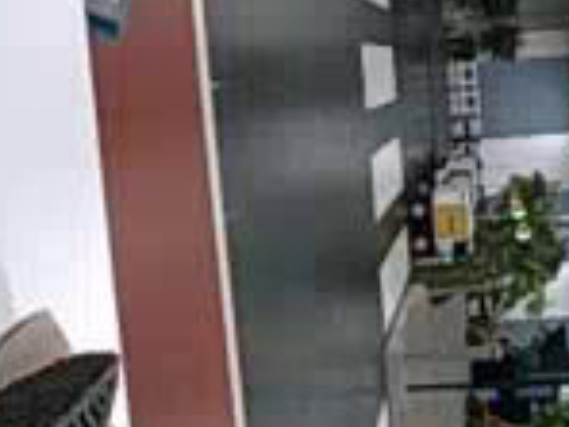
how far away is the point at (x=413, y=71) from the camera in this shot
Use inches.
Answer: About 365.5in.
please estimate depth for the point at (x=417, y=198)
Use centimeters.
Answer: About 891.2cm.
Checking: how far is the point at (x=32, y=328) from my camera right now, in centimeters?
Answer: About 47.8cm.
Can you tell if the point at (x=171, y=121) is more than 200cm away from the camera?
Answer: Yes.
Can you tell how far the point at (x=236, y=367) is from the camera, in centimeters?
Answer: About 341.8cm.
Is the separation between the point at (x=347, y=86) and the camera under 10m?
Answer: Yes.
